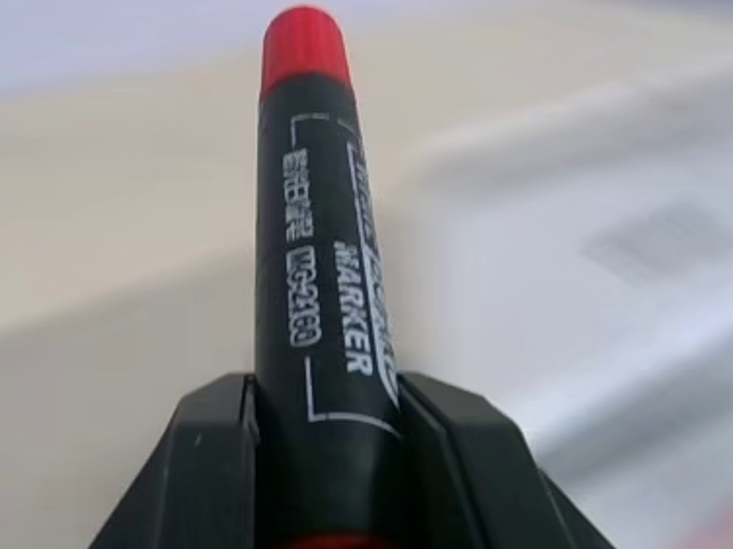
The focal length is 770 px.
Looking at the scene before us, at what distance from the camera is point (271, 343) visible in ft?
0.31

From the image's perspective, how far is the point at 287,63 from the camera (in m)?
0.14

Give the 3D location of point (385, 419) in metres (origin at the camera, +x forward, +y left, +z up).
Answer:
(0.086, -0.002, -0.016)

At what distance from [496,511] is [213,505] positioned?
0.02 m

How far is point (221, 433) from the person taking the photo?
7.4cm

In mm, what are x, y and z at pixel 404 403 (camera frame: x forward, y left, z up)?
(88, -4, -15)

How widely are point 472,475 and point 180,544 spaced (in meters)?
0.03

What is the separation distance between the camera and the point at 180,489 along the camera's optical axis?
66 mm

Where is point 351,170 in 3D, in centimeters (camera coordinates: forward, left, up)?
(12.0, 0.3, 1.6)

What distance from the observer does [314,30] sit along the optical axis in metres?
0.15

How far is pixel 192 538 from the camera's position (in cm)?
6.1

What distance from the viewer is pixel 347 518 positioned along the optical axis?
75 millimetres

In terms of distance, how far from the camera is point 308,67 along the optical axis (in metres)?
0.14

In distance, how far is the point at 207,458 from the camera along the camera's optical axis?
7.0cm
